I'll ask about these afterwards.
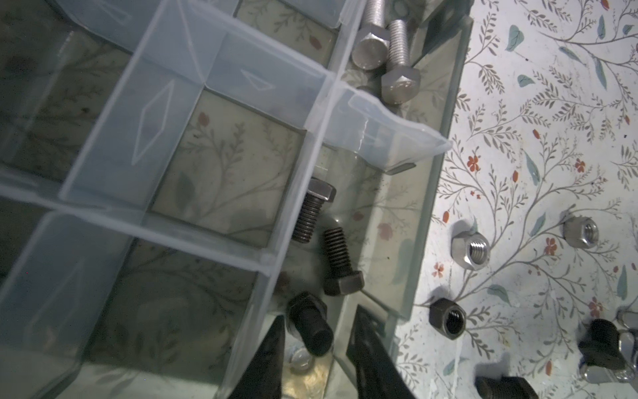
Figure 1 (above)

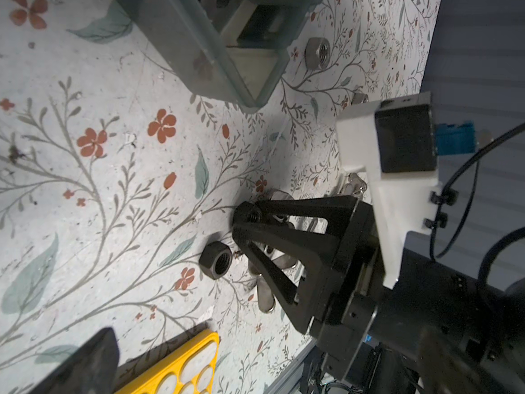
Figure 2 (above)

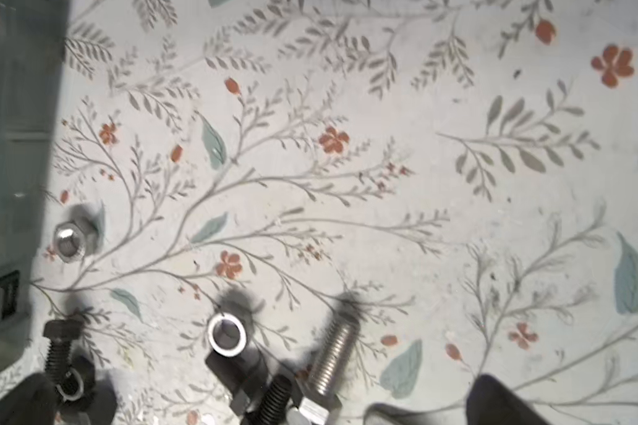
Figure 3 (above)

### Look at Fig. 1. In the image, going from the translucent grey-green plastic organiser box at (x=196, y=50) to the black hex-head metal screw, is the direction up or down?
Down.

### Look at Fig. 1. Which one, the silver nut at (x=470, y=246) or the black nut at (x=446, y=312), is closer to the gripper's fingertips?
The black nut.

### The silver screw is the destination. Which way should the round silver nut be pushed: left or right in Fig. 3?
Right.

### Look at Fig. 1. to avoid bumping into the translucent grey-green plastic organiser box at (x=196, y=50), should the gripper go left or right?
Right.

